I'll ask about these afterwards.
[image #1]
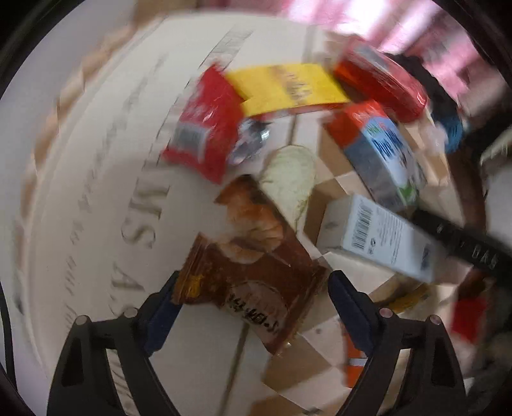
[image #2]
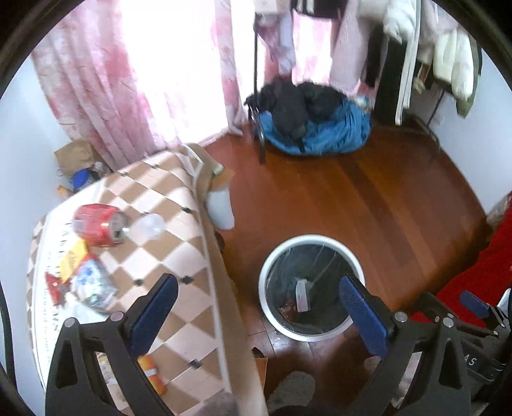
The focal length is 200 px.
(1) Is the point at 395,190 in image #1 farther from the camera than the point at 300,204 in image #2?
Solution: no
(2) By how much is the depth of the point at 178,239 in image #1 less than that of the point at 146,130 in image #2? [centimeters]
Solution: 70.9 cm
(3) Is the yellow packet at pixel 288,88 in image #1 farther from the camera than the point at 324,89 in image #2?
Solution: no
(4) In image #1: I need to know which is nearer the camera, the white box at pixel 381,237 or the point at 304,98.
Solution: the white box at pixel 381,237
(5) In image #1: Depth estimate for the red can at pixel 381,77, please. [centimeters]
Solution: 11.8 cm
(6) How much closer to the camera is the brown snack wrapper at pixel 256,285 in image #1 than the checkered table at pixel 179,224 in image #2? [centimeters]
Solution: 19.6 cm
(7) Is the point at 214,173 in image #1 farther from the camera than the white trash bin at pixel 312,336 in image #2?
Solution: no
